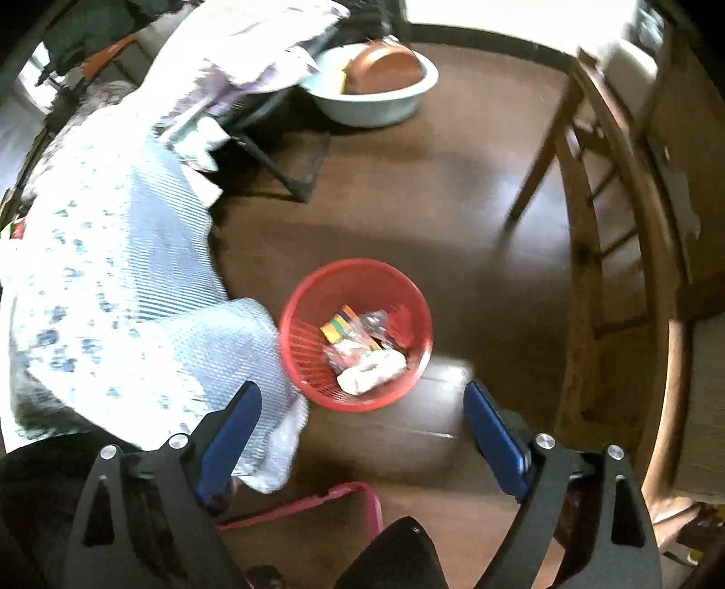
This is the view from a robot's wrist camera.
Measured from the camera, the farther of the point at x=422, y=301 and the point at x=567, y=281 is the point at x=567, y=281.
The picture puts the point at x=587, y=427 at a depth of 172 mm.
Along the camera's viewing axis, the point at x=253, y=526 is 473 mm out.
The distance between the lens and the point at x=353, y=137 is 686 mm.
The point at x=567, y=281 and the point at x=422, y=301 sit about 408 mm from each other.
